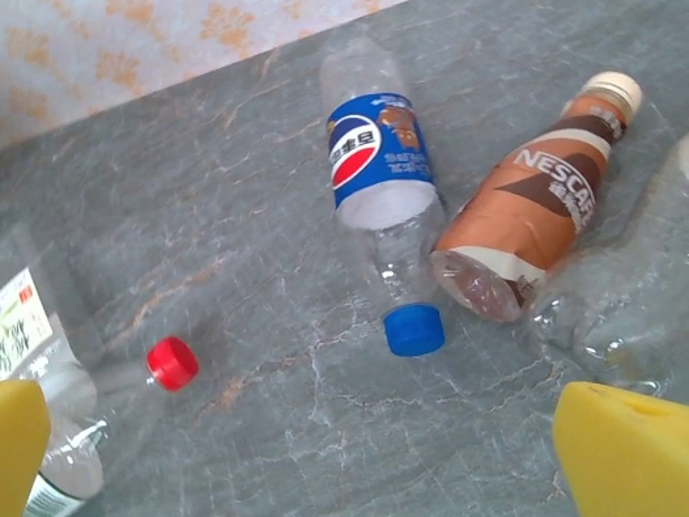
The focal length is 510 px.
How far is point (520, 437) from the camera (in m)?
0.25
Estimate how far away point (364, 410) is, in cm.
29.1
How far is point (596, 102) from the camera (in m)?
0.29
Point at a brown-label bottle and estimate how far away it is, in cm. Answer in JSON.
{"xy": [536, 211], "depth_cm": 24.7}
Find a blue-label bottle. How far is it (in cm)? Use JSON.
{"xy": [379, 185], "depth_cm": 30.2}
